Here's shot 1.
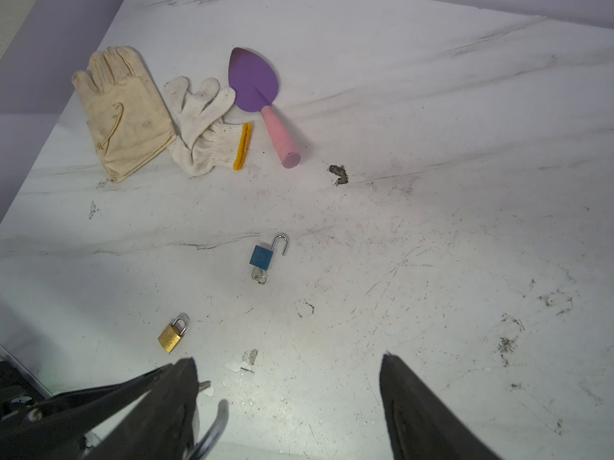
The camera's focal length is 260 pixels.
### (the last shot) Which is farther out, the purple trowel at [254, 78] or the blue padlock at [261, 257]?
In terms of distance to the camera, between the purple trowel at [254, 78] and the blue padlock at [261, 257] the larger belongs to the purple trowel.

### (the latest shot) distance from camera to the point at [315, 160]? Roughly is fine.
From the lens, the point at [315, 160] is about 36 cm away.

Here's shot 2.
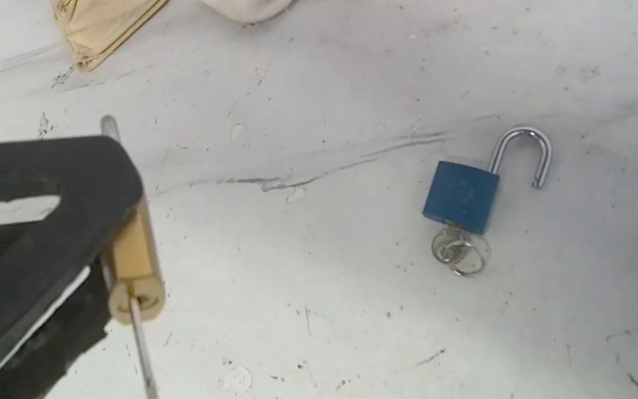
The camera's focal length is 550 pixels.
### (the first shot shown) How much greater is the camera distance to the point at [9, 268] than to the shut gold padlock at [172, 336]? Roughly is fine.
Along the optical axis, the point at [9, 268] lies beyond the shut gold padlock at [172, 336] by 6 cm.

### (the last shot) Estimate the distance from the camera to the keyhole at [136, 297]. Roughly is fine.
Measured from the camera, the keyhole at [136, 297] is 10 cm away.

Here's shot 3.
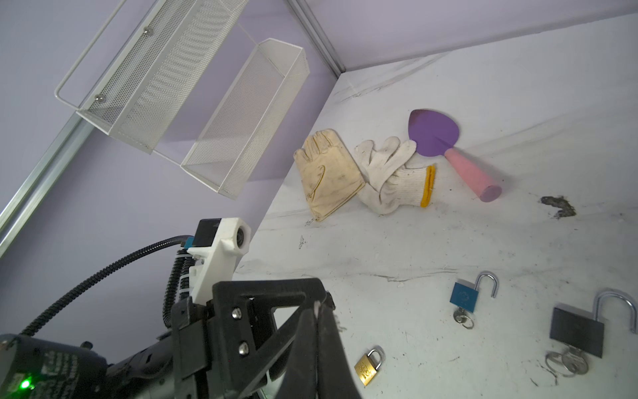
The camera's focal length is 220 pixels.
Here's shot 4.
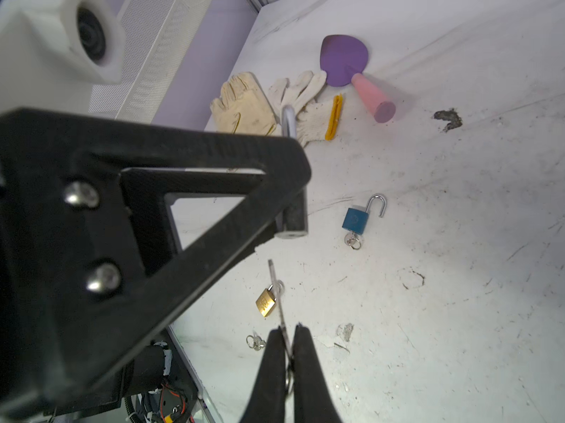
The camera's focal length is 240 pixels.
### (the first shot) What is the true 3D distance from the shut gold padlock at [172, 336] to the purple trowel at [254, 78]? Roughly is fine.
The purple trowel at [254, 78] lies at a distance from the shut gold padlock at [172, 336] of about 36 cm.

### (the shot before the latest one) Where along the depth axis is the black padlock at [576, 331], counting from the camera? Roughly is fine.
The black padlock at [576, 331] lies at roughly 21 cm from the camera.

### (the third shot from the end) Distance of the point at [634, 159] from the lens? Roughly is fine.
Seen from the camera, the point at [634, 159] lies at a depth of 26 cm.

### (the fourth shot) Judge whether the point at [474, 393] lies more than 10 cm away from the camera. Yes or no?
Yes.

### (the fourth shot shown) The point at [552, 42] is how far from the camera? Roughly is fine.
Looking through the camera, the point at [552, 42] is about 22 cm away.

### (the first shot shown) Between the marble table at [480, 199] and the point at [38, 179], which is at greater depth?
Of the two, the marble table at [480, 199] and the point at [38, 179], the farther is the point at [38, 179].

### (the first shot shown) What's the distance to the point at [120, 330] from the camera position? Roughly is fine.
The camera sees the point at [120, 330] at a depth of 35 cm.

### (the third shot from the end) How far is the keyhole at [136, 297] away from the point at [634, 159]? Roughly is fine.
A string stretched from the keyhole at [136, 297] to the point at [634, 159] would measure 22 cm.

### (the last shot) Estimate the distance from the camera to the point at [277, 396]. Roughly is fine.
The camera sees the point at [277, 396] at a depth of 6 cm.

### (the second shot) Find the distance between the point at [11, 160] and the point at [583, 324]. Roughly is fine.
The point at [11, 160] and the point at [583, 324] are 22 cm apart.

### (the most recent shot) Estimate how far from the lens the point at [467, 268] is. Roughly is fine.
The point at [467, 268] has a depth from the camera of 21 cm.

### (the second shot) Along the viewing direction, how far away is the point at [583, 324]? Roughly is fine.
The range from the camera to the point at [583, 324] is 25 cm.

